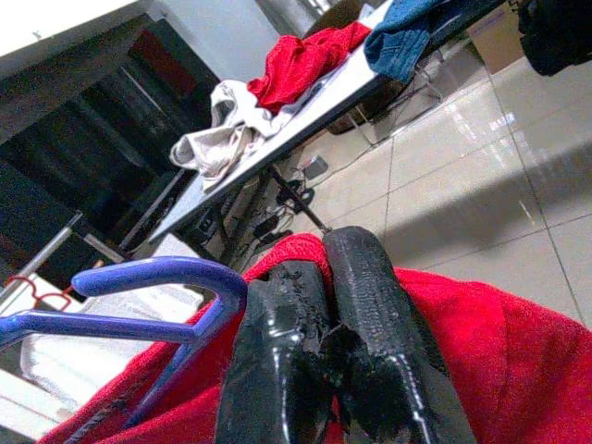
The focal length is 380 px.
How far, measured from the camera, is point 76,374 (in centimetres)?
90.0

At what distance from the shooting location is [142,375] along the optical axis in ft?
0.39

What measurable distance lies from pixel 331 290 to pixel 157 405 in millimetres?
86

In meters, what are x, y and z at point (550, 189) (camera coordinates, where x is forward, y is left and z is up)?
(1.116, -0.766, 0.088)

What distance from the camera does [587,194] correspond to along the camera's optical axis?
39.74 inches

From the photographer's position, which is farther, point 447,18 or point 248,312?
point 447,18

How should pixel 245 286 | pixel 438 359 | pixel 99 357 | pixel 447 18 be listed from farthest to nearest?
pixel 99 357 → pixel 447 18 → pixel 245 286 → pixel 438 359

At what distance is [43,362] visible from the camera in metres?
0.88

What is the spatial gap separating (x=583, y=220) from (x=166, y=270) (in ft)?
3.87

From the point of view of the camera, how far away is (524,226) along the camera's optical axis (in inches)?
42.52

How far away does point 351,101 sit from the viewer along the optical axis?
677mm

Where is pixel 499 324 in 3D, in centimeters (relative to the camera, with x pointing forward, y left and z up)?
(9.6, -5.2, -2.7)

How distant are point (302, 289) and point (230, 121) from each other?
987 mm

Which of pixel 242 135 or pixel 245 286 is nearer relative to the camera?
pixel 245 286

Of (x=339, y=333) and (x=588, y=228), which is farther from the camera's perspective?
(x=588, y=228)

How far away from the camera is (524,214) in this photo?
111.2 centimetres

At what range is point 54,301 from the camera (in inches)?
41.08

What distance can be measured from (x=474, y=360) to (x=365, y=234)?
4.5 cm

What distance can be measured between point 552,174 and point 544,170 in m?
0.04

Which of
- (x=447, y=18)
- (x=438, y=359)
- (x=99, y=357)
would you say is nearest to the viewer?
(x=438, y=359)

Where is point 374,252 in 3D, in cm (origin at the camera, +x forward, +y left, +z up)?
(8.0, -1.7, -0.7)

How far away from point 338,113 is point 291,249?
0.66 metres

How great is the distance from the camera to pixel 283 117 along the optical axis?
2.912ft
